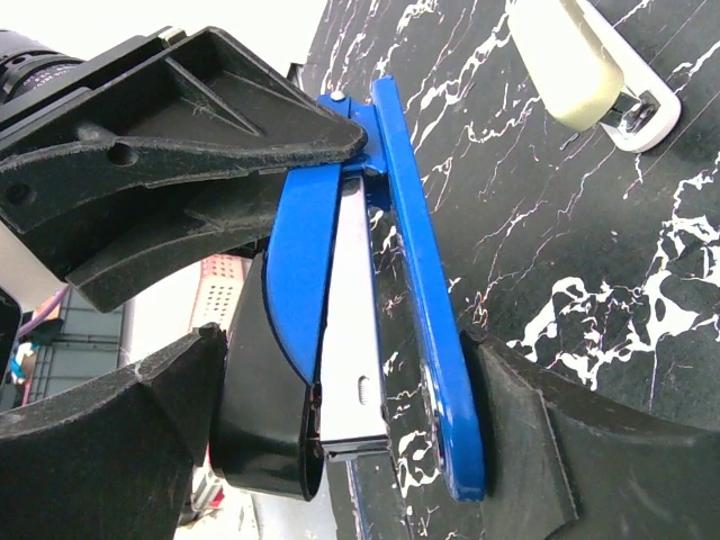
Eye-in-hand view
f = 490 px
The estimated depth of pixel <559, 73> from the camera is 8.1 in.
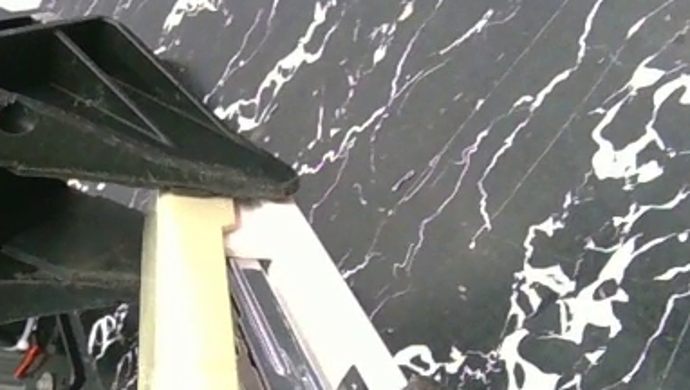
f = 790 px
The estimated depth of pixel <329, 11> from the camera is 16.7 in.
